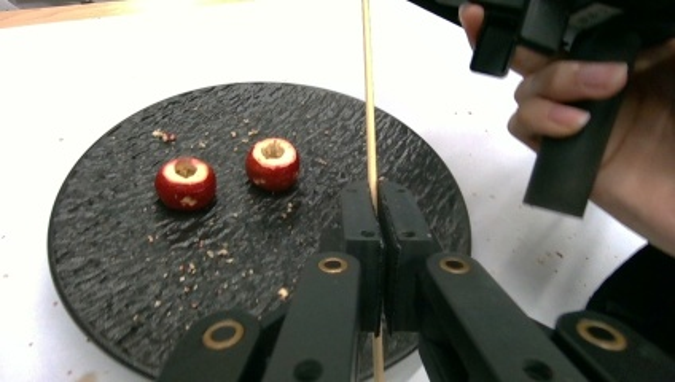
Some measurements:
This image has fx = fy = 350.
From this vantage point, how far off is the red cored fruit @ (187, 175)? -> 17.4 centimeters
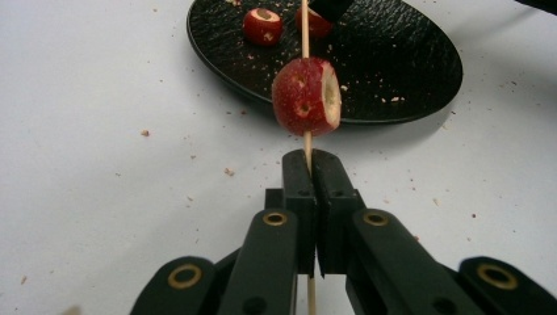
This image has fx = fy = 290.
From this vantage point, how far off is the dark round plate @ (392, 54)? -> 22.9 centimeters
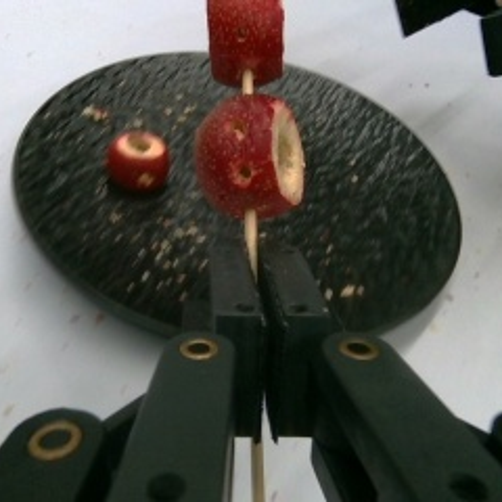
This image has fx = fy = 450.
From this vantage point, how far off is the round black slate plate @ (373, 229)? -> 21.0 centimeters
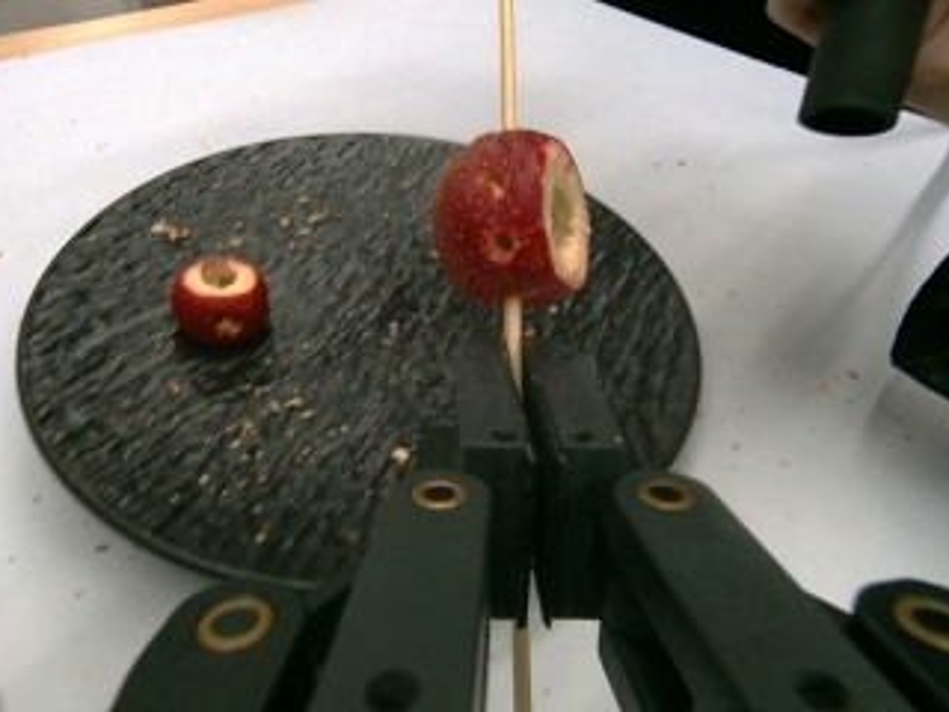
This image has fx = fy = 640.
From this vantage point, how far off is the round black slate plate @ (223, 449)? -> 17.1 centimeters
